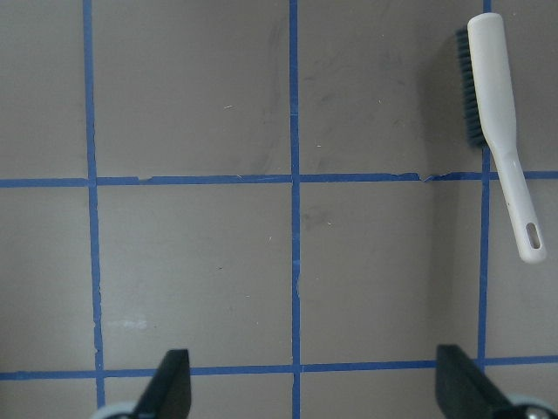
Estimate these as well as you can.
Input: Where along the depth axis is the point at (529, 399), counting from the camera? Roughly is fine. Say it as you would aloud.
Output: fifty-three centimetres
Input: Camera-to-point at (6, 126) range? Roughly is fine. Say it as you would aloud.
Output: forty-eight centimetres
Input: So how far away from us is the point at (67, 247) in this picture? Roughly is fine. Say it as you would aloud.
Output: forty-nine centimetres
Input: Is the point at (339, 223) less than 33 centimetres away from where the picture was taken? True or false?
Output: false
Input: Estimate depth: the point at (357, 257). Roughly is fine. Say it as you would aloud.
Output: fifty centimetres
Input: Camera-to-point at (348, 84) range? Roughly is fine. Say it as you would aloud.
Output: forty-nine centimetres
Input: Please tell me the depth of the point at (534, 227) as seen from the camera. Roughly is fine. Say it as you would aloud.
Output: forty-three centimetres
